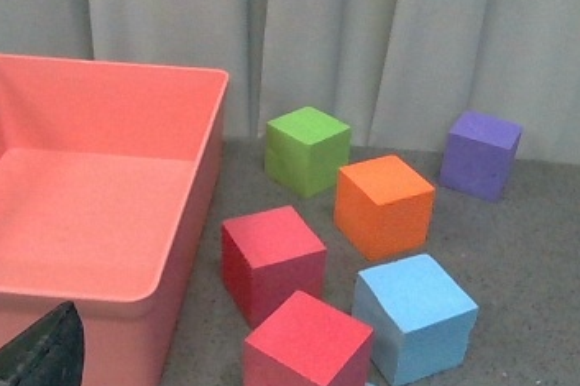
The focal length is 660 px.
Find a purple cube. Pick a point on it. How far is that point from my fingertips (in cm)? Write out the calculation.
Where the fingertips would meet: pixel (357, 327), depth ≈ 10.2 cm
Purple cube: pixel (480, 142), depth ≈ 63.3 cm
Forward = object depth − fingertip depth = 63.3 − 10.2 = 53.1 cm
Right of the fingertips ≈ 17.3 cm
Down from the fingertips ≈ -8.2 cm
Straight-line distance = √(forward² + right² + down²) = √(53.1² + 17.3² + (-8.2)²) = 56.4 cm
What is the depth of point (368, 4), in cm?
66.8
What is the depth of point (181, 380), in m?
0.445
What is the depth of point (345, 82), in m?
0.717
